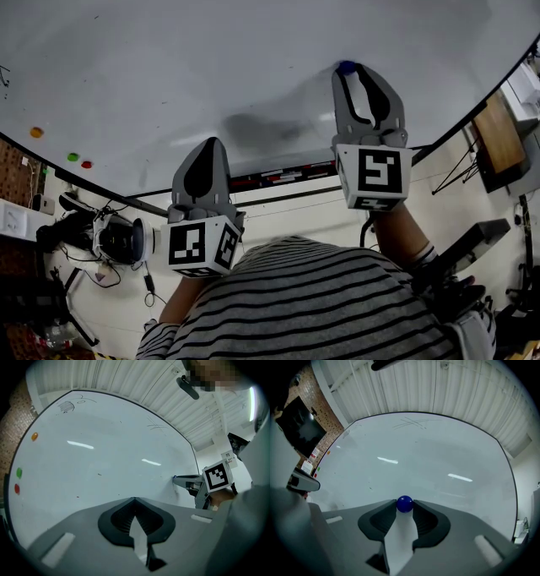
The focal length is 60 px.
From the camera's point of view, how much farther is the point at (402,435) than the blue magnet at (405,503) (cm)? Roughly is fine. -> 10 centimetres
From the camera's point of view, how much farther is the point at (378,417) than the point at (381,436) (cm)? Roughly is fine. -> 13 centimetres
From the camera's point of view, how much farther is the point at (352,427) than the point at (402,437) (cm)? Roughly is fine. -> 17 centimetres
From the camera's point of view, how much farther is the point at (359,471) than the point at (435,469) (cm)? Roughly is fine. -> 2 centimetres
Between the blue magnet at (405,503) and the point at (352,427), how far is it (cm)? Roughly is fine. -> 62 centimetres
